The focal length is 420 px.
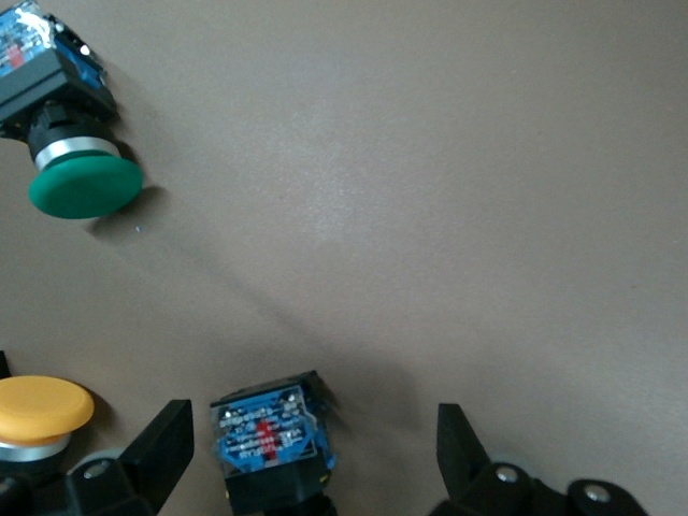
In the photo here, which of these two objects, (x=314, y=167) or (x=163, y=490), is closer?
(x=163, y=490)

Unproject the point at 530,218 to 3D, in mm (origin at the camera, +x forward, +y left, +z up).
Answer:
(164, -73, 16)

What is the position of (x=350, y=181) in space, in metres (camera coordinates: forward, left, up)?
(0.171, -0.002, 0.032)

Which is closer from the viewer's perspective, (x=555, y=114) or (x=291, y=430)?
(x=291, y=430)

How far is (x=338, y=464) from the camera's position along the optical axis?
163mm

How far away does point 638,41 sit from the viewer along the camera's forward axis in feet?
0.541

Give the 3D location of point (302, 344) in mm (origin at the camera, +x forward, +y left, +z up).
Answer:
(168, 18, -34)

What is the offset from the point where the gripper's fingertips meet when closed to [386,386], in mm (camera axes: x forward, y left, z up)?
(0, -27, 10)

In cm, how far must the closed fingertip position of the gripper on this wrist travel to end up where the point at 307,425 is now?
2.8

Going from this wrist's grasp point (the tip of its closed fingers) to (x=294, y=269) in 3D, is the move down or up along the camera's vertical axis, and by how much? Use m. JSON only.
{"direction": "up", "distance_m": 0.056}

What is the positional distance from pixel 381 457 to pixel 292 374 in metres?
0.047

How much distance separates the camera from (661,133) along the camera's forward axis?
16.2cm

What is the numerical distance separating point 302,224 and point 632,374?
0.140 m

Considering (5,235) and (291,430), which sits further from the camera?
(5,235)

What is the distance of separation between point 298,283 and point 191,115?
87 mm

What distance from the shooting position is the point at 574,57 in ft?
0.547

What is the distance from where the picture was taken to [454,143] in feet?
0.554

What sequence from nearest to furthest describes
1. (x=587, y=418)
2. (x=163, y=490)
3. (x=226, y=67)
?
(x=163, y=490)
(x=587, y=418)
(x=226, y=67)

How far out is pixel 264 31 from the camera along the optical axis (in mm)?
180

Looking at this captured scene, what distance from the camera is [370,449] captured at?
16.3 centimetres

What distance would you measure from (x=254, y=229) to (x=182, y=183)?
0.038m

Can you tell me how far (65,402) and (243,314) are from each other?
0.074 meters

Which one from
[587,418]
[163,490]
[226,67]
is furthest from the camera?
[226,67]

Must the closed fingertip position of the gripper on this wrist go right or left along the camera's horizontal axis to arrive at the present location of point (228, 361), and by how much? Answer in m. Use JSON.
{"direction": "left", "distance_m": 0.038}

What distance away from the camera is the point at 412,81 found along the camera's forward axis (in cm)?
17.2

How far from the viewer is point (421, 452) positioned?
161 millimetres

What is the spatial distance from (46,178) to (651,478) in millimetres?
245
